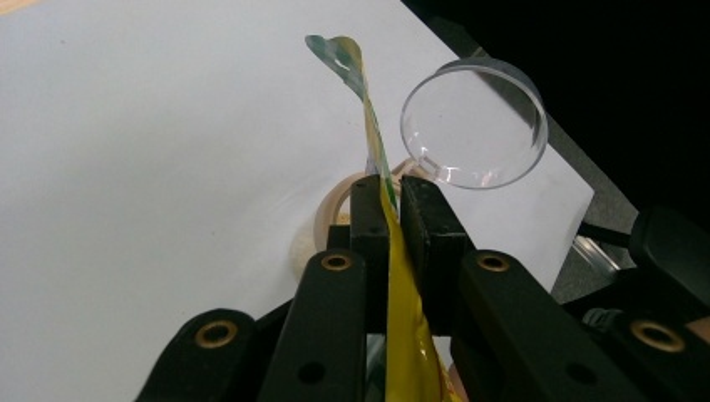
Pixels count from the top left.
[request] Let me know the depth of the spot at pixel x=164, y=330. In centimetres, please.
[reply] about 24.4 centimetres
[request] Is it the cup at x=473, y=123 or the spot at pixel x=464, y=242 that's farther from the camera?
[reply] the cup at x=473, y=123
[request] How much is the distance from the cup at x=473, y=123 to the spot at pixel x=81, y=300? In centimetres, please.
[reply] about 26.9 centimetres
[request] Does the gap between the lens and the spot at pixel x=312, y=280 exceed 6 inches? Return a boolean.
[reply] false
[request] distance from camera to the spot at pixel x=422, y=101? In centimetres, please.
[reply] about 20.5 centimetres
